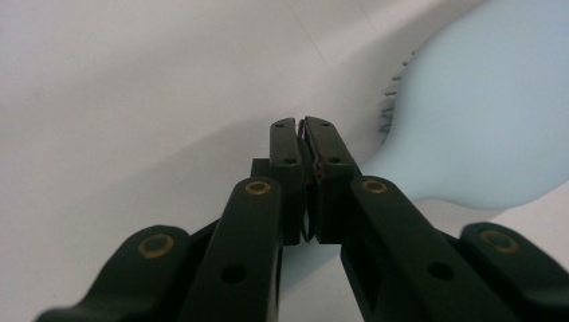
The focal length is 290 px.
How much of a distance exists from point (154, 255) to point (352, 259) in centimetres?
4.9

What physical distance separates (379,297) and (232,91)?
3.86 inches

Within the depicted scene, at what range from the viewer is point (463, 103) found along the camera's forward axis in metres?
0.098

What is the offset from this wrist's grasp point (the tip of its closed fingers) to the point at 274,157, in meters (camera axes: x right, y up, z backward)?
(-0.008, -0.004, 0.023)

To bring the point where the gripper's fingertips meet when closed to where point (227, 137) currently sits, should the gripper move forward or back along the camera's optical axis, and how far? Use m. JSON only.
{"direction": "forward", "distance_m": 0.019}

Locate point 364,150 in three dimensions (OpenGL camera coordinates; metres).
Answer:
(0.036, 0.005, -0.131)

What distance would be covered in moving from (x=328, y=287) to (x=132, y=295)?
96 millimetres

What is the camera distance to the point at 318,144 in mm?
91

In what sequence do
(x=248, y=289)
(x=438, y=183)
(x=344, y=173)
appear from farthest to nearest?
(x=438, y=183) > (x=344, y=173) > (x=248, y=289)

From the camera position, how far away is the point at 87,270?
0.118 meters

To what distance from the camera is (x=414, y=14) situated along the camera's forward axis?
0.449ft

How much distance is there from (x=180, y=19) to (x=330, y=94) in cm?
7.4

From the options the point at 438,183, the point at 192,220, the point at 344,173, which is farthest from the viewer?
the point at 192,220

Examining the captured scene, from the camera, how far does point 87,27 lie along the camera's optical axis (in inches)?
4.86

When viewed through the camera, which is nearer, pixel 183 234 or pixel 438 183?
pixel 183 234

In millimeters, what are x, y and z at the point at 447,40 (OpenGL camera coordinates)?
(55, 41, -98)

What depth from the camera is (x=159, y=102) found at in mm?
124

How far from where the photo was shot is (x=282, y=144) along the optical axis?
93 mm

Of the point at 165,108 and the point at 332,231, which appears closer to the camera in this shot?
the point at 332,231

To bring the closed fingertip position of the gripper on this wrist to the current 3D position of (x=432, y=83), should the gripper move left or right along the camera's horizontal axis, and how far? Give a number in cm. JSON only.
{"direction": "right", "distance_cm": 4.5}

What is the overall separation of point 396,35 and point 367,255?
11.0cm

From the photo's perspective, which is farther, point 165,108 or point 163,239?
point 165,108

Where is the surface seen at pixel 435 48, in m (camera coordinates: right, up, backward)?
(0.051, 0.038, -0.099)

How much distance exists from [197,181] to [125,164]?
31 mm

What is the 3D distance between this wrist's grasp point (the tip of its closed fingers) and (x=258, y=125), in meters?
0.028

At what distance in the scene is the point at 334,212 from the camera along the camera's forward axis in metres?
0.083

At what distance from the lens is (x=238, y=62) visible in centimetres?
12.8
